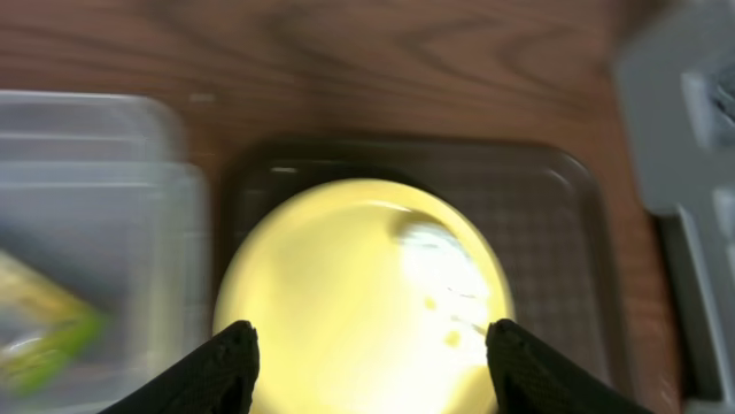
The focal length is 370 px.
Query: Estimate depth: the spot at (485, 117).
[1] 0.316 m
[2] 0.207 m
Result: [1]
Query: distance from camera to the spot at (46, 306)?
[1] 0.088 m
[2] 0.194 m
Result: [2]
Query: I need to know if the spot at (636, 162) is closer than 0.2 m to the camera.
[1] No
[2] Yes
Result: [1]
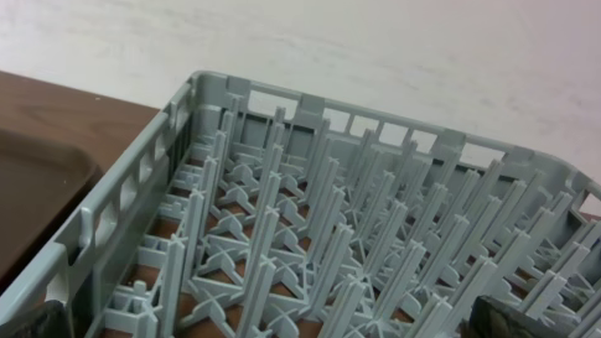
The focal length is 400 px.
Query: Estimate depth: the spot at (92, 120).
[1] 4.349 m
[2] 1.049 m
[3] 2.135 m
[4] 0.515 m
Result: [4]
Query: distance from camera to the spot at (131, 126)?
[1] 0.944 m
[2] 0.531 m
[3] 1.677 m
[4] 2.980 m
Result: [2]
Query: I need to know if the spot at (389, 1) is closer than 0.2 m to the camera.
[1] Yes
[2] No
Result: [2]
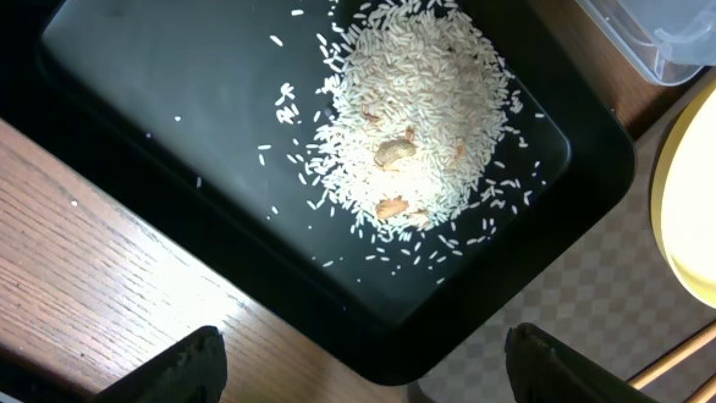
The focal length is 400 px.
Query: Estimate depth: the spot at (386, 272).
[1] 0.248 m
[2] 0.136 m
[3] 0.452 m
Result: [1]
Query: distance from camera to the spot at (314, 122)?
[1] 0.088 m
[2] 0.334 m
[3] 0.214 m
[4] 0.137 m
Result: [3]
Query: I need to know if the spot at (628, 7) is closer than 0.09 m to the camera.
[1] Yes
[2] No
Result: [2]
